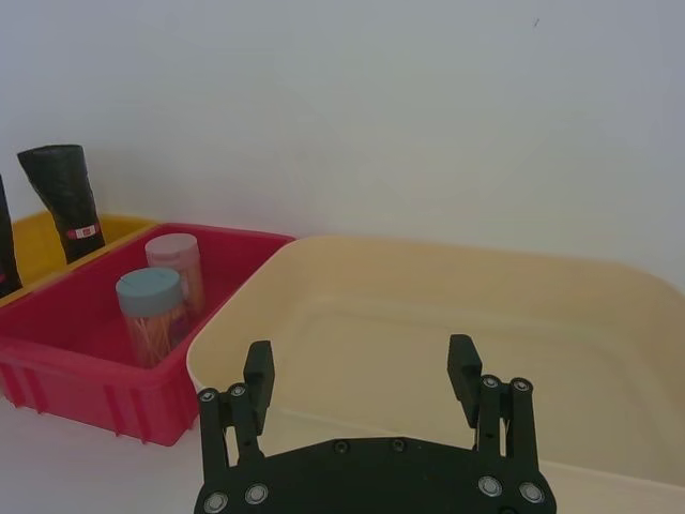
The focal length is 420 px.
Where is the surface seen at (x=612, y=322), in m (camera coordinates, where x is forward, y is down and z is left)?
(0.389, 0.061, -0.251)

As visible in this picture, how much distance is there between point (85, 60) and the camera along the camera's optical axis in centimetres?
45.6

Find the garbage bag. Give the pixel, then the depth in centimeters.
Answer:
[58,184], 42.7 centimeters

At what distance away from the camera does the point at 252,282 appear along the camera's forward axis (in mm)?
357

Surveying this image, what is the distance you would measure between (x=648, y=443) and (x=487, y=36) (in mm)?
332

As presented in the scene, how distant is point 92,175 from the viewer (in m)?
0.518

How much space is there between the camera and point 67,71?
1.532 ft

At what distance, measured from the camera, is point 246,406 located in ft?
0.458

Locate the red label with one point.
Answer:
(84, 230)

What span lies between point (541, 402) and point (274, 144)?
1.124 ft

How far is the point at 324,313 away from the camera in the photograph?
0.446m

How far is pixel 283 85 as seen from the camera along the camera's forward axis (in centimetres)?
41.1

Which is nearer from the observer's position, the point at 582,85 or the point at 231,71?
the point at 582,85

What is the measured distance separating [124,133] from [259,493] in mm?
491

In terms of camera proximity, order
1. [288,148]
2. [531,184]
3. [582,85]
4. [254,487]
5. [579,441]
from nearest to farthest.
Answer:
[254,487] → [579,441] → [582,85] → [531,184] → [288,148]

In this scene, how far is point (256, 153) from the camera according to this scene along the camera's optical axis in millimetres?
450

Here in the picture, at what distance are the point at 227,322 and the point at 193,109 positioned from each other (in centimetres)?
25.5

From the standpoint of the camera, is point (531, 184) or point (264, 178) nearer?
point (531, 184)

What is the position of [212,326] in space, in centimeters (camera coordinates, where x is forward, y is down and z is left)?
(30.0, 4.9, 9.4)
